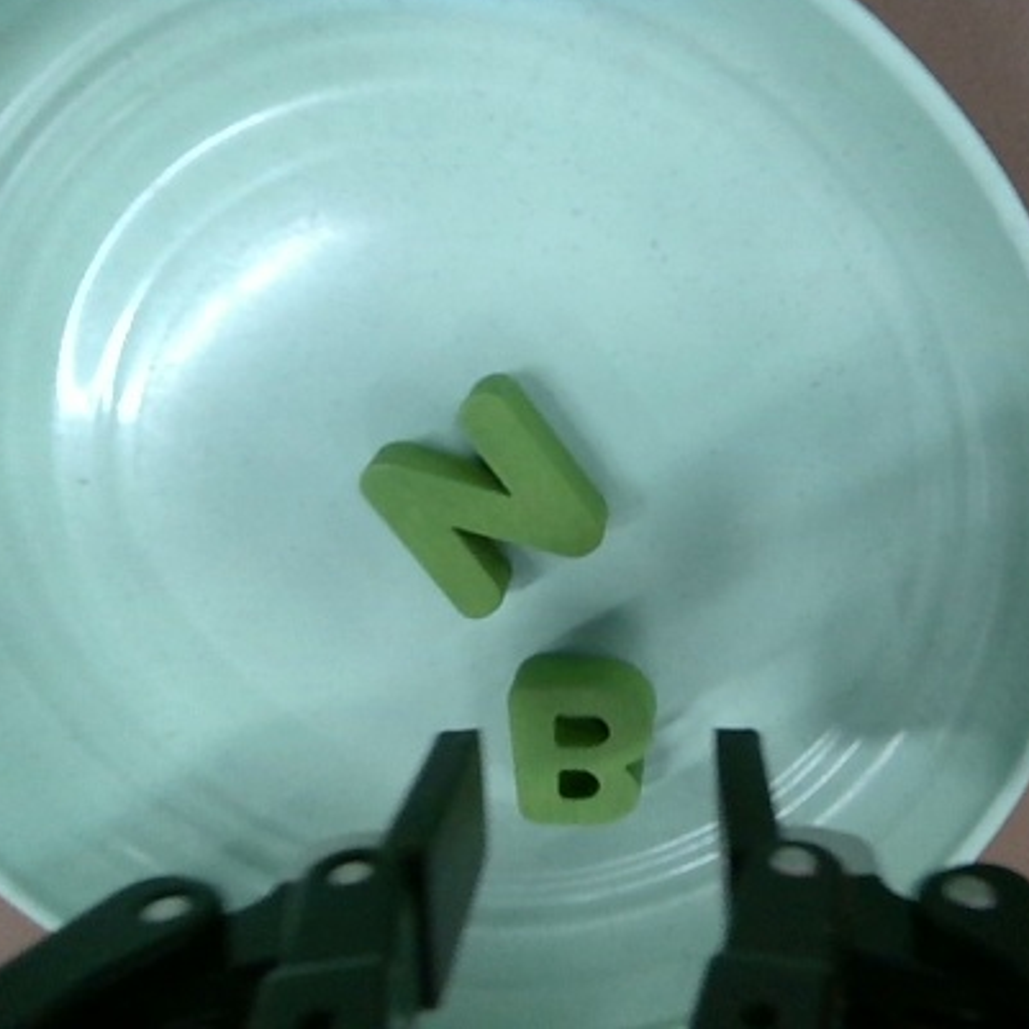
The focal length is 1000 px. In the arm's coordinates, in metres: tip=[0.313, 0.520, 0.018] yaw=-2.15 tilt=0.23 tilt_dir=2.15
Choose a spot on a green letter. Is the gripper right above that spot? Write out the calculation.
Green letter: at (581, 709)
Where the gripper would land: (601, 757)
Gap right in the image ~ -0.003 m
Gap up in the image ~ 0.010 m
Image right, in the arm's axes = (cos(yaw), sin(yaw)) = (cos(-2.15), sin(-2.15)) = (-0.547, -0.837)
Image up, in the arm's axes = (-sin(yaw), cos(yaw)) = (0.837, -0.547)
Move = gap right * image right + gap up * image up = -0.003 * (-0.547, -0.837) + 0.010 * (0.837, -0.547) = (0.010, -0.003) m
Target = tip + move = (0.313, 0.520) + (0.010, -0.003) = (0.323, 0.517) m
Length of the move = sqrt(0.010**2 + (-0.003)**2) = 0.010 m
Lined up (within 0.02 m)? 0.010 < 0.02, so yes
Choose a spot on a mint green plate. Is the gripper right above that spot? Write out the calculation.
Mint green plate: at (278, 129)
Where the gripper would land: (601, 757)
Gap right in the image ~ -0.046 m
Gap up in the image ~ 0.104 m
Image right, in the arm's axes = (cos(yaw), sin(yaw)) = (cos(-2.15), sin(-2.15)) = (-0.547, -0.837)
Image up, in the arm's axes = (-sin(yaw), cos(yaw)) = (0.837, -0.547)
Move = gap right * image right + gap up * image up = -0.046 * (-0.547, -0.837) + 0.104 * (0.837, -0.547) = (0.112, -0.018) m
Target = tip + move = (0.313, 0.520) + (0.112, -0.018) = (0.425, 0.502) m
Length of the move = sqrt(0.112**2 + (-0.018)**2) = 0.113 m
Lined up (within 0.02 m)? 0.113 >= 0.02, so no
